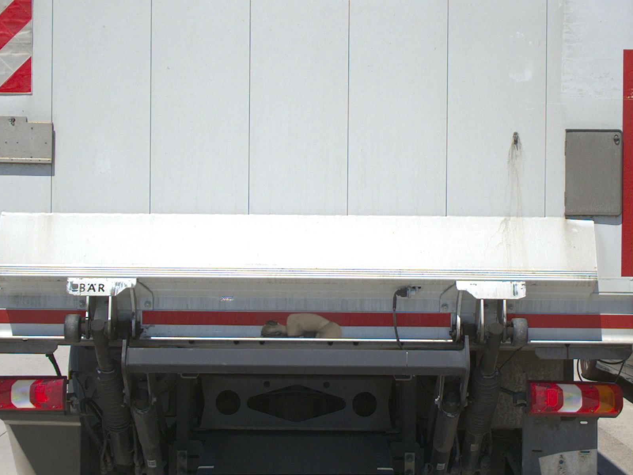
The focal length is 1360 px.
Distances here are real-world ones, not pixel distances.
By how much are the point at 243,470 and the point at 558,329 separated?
139cm

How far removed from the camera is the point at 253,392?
522 centimetres

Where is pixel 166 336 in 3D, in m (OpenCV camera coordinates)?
(-0.53, 0.35, 4.76)

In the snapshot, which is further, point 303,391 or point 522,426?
point 522,426

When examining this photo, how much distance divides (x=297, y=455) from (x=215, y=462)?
32cm

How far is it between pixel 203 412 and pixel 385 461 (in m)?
0.75

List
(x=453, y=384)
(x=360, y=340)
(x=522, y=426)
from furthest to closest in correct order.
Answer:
(x=453, y=384) > (x=522, y=426) > (x=360, y=340)

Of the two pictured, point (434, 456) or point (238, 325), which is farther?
point (434, 456)

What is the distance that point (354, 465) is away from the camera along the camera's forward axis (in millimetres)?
5279

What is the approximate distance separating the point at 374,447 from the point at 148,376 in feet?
7.42

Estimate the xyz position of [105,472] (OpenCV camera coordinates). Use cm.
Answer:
(-80, 88, 512)

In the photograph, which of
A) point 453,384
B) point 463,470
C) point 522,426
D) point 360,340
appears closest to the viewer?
point 360,340

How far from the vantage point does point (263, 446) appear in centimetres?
543

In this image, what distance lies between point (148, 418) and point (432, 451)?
91.5 inches

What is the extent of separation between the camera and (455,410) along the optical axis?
23.3ft

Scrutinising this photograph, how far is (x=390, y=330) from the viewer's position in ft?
15.6

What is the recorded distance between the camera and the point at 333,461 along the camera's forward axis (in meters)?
5.32

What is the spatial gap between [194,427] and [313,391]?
478 mm

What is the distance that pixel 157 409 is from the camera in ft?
22.9

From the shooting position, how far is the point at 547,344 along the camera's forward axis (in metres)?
4.85

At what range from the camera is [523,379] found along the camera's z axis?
5948 mm

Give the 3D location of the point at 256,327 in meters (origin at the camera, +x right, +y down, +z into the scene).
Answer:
(-0.21, 0.32, 4.78)

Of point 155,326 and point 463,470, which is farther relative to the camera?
point 463,470
